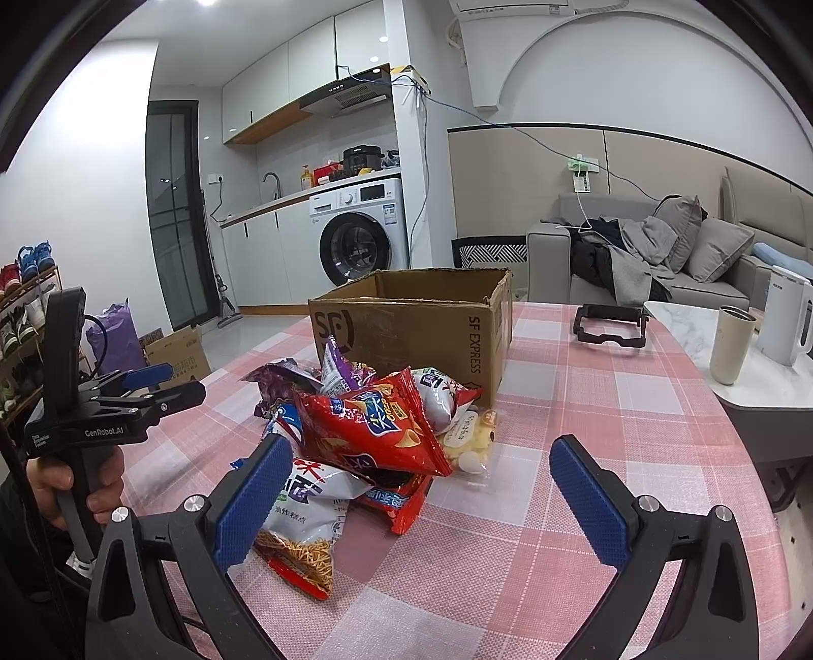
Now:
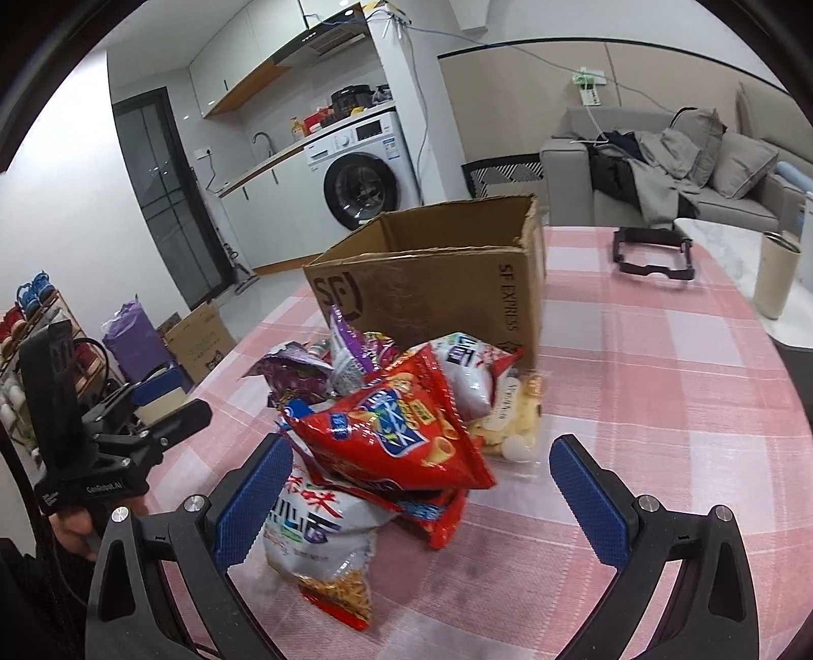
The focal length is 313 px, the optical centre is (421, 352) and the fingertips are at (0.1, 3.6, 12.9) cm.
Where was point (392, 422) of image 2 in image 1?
[376, 411]
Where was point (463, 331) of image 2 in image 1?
[435, 367]
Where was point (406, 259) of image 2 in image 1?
[397, 305]
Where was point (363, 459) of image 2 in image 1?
[351, 434]
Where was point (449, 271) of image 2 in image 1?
[430, 319]
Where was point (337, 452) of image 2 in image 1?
[331, 427]
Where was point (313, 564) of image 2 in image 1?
[290, 524]
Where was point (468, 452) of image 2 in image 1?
[432, 448]
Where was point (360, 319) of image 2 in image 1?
[349, 353]
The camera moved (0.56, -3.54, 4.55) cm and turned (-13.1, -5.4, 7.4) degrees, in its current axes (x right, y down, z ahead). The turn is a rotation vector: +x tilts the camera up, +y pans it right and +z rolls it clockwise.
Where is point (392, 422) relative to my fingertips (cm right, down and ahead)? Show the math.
Match in image 1: (376, 411)
Lens distortion: small
Without the rotation = (376, 411) rotated by (13.1, 5.4, -7.4) degrees = (410, 342)
Shift in y = 342 - 422 = -80 px
Pixels from centre = 342 - 352 = -10 px
Depth = (focal length · move down - pixels from centre · move ahead) / shift = (313 · (-3.54) - (-10) · 4.55) / (-80) = (-1108.02 - (-45.5)) / (-80) = -1062.52 / (-80) = 13.3 cm
Right of the camera = (x - centre x) · depth / focal length = (392 - 421) · 13.3 / 313 = -1.2 cm
Down from the camera = (y - centre y) · depth / focal length = (422 - 352) · 13.3 / 313 = 3.0 cm
Offset = (right, down, depth) - fingertips = (-1.2, 3.0, 13.3) - (0.1, 3.6, 12.9) = (-1.3, -0.6, 0.4) cm
Is that point where the fingertips would close? yes
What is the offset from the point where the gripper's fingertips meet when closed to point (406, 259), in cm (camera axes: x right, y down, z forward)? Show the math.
Match in image 1: (397, 305)
Lens distortion: too large to triangulate
Depth ≈ 21.1 cm
Right of the camera ≈ -1.1 cm
Down from the camera ≈ -6.5 cm
Offset = (right, down, depth) - fingertips = (-1.1, -6.5, 21.1) - (0.1, 3.6, 12.9) = (-1.2, -10.1, 8.2) cm
Is that point where the fingertips would close? no
